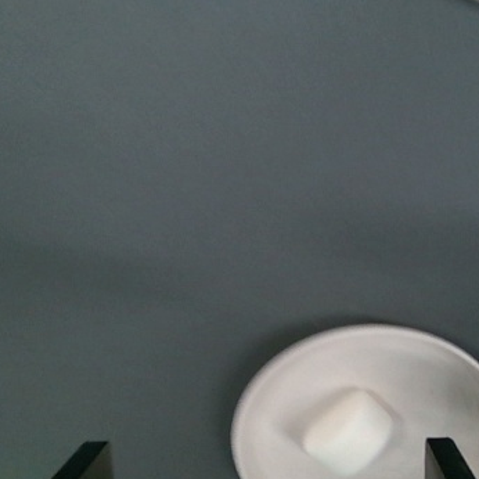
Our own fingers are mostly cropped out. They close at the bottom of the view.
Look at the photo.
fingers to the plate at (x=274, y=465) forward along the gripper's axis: 22.5 cm.
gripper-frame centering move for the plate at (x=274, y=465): Left: 1.2 cm and down: 10.2 cm.
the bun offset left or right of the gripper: Right: 4.3 cm.
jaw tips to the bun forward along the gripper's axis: 22.4 cm.
